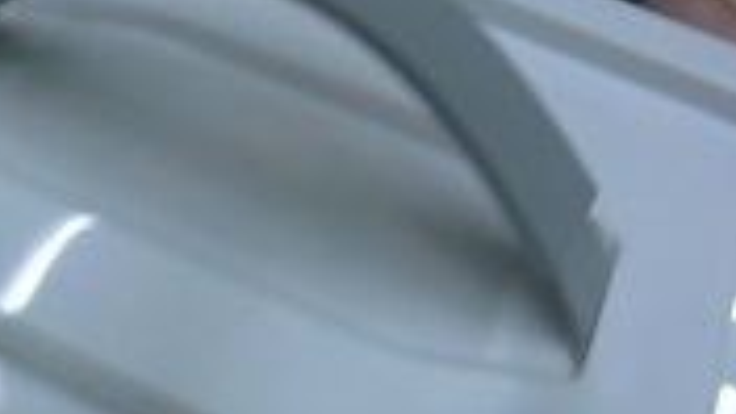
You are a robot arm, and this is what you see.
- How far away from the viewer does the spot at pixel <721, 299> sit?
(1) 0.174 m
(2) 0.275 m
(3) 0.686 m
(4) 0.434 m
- 1
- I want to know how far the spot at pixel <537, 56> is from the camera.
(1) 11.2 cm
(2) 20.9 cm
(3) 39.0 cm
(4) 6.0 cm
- 2
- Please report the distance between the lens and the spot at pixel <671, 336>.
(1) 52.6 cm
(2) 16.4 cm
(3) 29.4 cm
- 2
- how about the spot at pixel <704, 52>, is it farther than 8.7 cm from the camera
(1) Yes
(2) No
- 1
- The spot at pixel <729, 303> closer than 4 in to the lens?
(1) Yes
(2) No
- 2
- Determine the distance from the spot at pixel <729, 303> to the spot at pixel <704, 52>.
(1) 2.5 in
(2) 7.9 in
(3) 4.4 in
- 1
